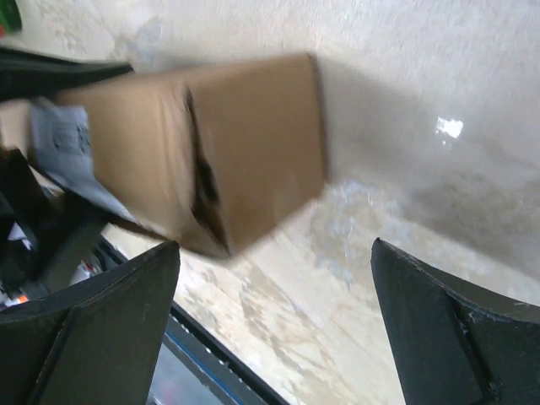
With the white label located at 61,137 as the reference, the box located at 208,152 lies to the right in the picture.
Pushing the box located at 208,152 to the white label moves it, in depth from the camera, farther
